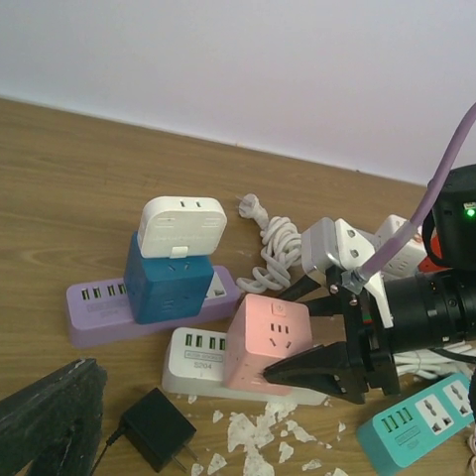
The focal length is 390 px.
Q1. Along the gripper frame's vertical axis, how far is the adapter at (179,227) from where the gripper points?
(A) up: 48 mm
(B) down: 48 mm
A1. B

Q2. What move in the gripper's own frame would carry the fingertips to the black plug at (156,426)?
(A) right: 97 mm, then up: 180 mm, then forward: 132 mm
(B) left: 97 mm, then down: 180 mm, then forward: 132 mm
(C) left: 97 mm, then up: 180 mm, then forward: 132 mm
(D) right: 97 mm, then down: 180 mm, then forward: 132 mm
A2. B

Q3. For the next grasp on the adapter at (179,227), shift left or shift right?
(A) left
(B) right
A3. A

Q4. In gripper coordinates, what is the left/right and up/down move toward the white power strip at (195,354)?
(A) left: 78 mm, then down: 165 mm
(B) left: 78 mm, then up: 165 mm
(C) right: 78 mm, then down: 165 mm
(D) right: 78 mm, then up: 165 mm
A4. A

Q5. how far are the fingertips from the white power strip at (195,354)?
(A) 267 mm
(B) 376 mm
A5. A

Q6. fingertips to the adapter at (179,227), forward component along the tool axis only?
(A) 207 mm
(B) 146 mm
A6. A

